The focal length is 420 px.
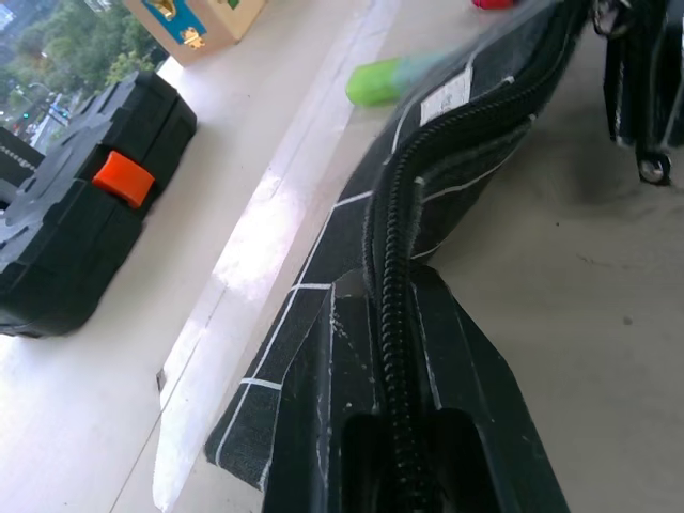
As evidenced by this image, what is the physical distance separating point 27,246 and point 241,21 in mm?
310

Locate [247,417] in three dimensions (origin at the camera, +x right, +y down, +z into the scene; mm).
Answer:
(-27, 44, 118)

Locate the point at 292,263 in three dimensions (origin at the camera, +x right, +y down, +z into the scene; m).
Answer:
(-0.025, 0.001, 0.207)

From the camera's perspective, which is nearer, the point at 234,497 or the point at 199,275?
the point at 234,497

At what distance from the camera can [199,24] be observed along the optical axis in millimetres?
424

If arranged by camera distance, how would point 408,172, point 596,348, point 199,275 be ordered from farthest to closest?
1. point 199,275
2. point 596,348
3. point 408,172

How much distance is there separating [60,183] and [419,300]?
304mm

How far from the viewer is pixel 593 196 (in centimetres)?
14.3

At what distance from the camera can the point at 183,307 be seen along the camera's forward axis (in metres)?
0.234

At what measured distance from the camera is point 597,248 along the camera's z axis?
0.133 m

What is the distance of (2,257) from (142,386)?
0.452ft

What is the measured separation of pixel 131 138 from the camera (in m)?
0.303

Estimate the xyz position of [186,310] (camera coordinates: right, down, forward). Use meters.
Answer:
(-0.086, 0.027, 0.230)

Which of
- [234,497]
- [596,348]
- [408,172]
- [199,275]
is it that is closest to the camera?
[408,172]

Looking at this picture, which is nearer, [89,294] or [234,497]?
[234,497]

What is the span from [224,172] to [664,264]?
0.256 meters

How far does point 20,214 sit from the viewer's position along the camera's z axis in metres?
0.290

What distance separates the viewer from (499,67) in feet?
0.346

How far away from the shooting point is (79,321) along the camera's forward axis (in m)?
0.277

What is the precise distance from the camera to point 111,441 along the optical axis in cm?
20.4

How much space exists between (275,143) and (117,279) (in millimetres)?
145

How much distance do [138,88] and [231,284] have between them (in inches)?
7.90

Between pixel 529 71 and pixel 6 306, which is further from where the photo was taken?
pixel 6 306
